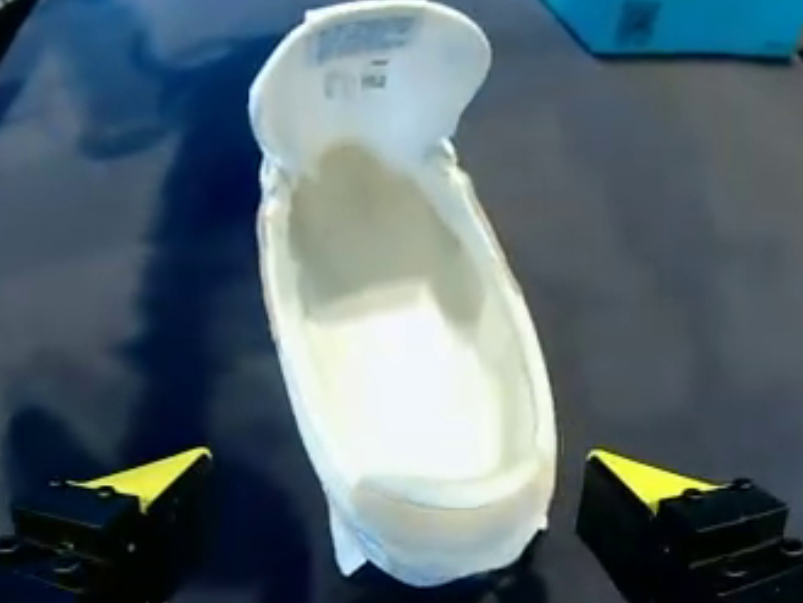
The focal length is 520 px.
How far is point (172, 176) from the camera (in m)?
0.33
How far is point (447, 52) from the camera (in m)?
0.15
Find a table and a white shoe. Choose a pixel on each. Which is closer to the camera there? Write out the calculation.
Table: at (735, 238), depth ~ 30.0 cm
White shoe: at (406, 306), depth ~ 24.9 cm
Comparison: 24.9 < 30.0
Answer: white shoe
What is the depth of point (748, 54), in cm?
43.5
